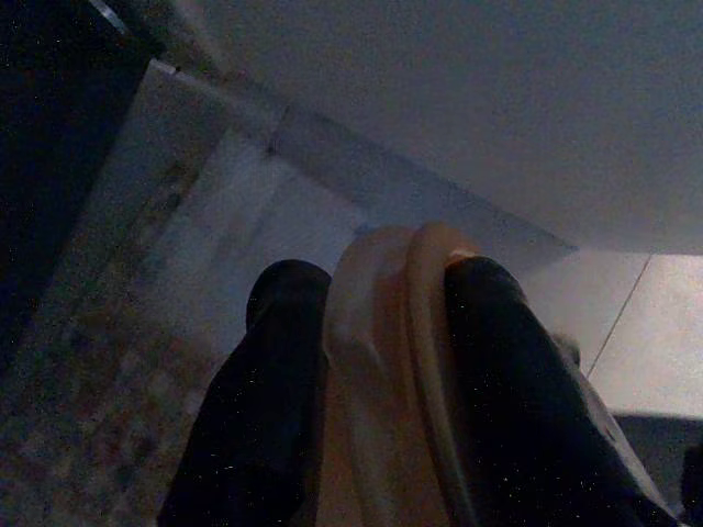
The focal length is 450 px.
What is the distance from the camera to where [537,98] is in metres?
0.280

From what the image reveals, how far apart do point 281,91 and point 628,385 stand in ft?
2.197

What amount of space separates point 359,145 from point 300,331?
60.0 cm

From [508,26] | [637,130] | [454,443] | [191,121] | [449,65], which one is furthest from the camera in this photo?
[191,121]

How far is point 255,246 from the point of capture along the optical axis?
64.3 centimetres

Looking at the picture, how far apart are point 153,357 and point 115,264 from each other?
0.144m

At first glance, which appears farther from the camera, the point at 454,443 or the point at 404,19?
the point at 404,19

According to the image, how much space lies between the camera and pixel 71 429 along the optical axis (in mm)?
646

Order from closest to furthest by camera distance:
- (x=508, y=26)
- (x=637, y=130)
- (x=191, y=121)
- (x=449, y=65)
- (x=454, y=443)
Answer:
(x=454, y=443), (x=508, y=26), (x=637, y=130), (x=449, y=65), (x=191, y=121)

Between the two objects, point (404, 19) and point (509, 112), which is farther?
point (509, 112)

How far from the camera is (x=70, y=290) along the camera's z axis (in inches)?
25.15

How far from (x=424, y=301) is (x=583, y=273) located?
26.74 inches

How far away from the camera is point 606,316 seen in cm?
67.2

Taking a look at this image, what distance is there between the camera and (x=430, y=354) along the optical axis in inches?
2.68

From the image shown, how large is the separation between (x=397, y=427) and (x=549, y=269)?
66.0 cm

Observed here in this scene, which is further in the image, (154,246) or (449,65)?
(154,246)

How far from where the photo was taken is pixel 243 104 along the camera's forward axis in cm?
63.5

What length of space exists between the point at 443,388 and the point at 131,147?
68.3cm

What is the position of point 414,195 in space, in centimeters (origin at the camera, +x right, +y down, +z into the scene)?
(8.5, -9.7, 64.7)

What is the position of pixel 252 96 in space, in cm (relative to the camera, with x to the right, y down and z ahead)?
(-14.6, -23.7, 63.5)

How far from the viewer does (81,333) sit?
0.641 m

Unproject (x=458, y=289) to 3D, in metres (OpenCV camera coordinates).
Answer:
(0.016, 0.004, 0.071)

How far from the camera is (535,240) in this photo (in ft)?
2.160
